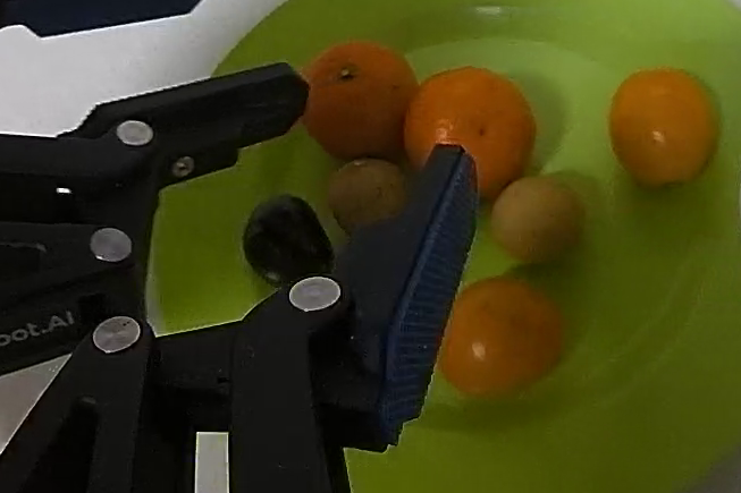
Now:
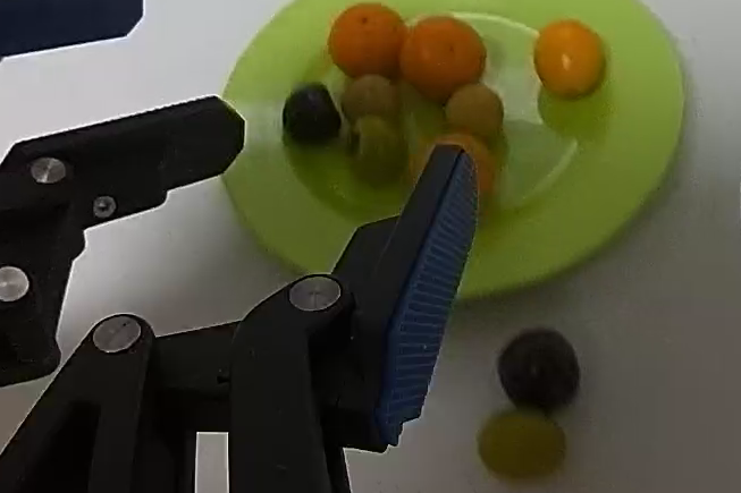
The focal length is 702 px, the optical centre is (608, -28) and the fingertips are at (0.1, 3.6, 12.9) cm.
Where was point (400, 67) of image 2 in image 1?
[404, 150]
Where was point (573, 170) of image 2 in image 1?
[678, 311]
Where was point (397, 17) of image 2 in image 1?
[400, 64]
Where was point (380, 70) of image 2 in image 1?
[377, 153]
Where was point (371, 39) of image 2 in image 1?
[361, 103]
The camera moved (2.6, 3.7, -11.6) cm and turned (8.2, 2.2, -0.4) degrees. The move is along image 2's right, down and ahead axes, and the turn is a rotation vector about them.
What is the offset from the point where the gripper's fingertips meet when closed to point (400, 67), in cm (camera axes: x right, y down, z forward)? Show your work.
In image 1: (404, 150)
Lens distortion: small
With the camera's turn undone = (404, 150) rotated by (-8.2, -2.2, 0.4) degrees = (362, 263)
Disparity in y = 263 − 67 = 196 px
Pixels from centre = 263 − (-28) = 291 px
Depth = (focal length × move down − pixels from centre × move ahead) / disparity = (702 × 3.7 − 291 × (-11.6)) / 196 = (2597.4 − (-3375.6)) / 196 = 5973 / 196 = 30.5 cm
Right of the camera ≈ -9.4 cm
Down from the camera ≈ 4.3 cm
Offset = (right, down, depth) − fingertips = (-9.4, 4.3, 30.5) − (0.1, 3.6, 12.9) = (-9.5, 0.7, 17.6) cm
If I closed now, would that point be between the fingertips? no
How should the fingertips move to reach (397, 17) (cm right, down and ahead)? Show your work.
In image 1: (400, 64)
Lens distortion: small
With the camera's turn undone = (400, 64) rotated by (-8.2, -2.2, 0.4) degrees = (363, 169)
Disparity in y = 169 − 17 = 152 px
Pixels from centre = 169 − (-28) = 197 px
Depth = (focal length × move down − pixels from centre × move ahead) / disparity = (702 × 3.7 − 197 × (-11.6)) / 152 = (2597.4 − (-2285.2)) / 152 = 4882.6 / 152 = 32.1 cm
Right of the camera ≈ -10.0 cm
Down from the camera ≈ 2.1 cm
Offset = (right, down, depth) − fingertips = (-10.0, 2.1, 32.1) − (0.1, 3.6, 12.9) = (-10.1, -1.5, 19.2) cm
If I closed now, would that point be between the fingertips? no
